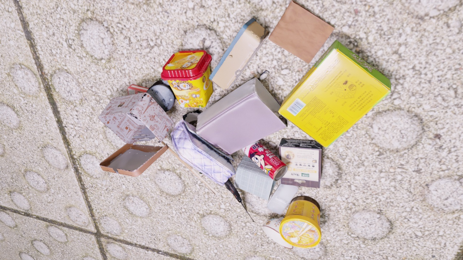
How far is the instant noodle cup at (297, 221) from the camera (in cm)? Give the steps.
Endpoints: (300, 195), (300, 247)
True size ~ 15.5 cm
Size in pixels = 247 - 195 = 52 px
Focal length ~ 330 px
Depth = focal length * true size / size in pixels = 330 * 15.5 / 52 = 98.4 cm
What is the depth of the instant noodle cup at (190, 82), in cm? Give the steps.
Endpoints: (187, 50), (187, 107)
True size ~ 14.9 cm
Size in pixels = 107 - 50 = 57 px
Depth = focal length * true size / size in pixels = 330 * 14.9 / 57 = 86.3 cm
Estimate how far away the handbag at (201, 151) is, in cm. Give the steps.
Endpoints: (173, 129), (227, 180)
True size ~ 20.8 cm
Size in pixels = sqrt((227 - 173)**2 + (180 - 129)**2) = 74 px
Depth = focal length * true size / size in pixels = 330 * 20.8 / 74 = 92.8 cm
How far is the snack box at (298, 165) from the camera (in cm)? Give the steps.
Endpoints: (300, 139), (300, 186)
True size ~ 13.0 cm
Size in pixels = 186 - 139 = 47 px
Depth = focal length * true size / size in pixels = 330 * 13.0 / 47 = 91.3 cm
